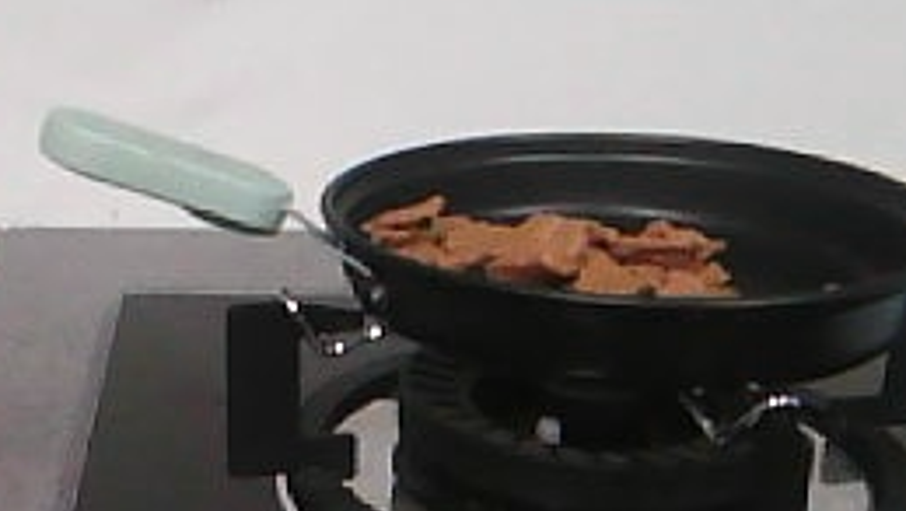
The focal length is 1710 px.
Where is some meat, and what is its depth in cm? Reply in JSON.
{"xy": [662, 260], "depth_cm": 46.1}
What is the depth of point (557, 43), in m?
0.723
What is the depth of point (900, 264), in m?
0.460
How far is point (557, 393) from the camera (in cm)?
45.9
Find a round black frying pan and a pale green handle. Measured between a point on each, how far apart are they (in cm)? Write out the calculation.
Round black frying pan: at (834, 253), depth ≈ 49.2 cm
Pale green handle: at (225, 190), depth ≈ 42.1 cm
Gap across the image ≈ 17.4 cm
Depth gap = 49.2 - 42.1 = 7.1 cm
Total distance = √(gap across the image² + depth gap²) = √(17.4² + 7.1²) = 18.8 cm
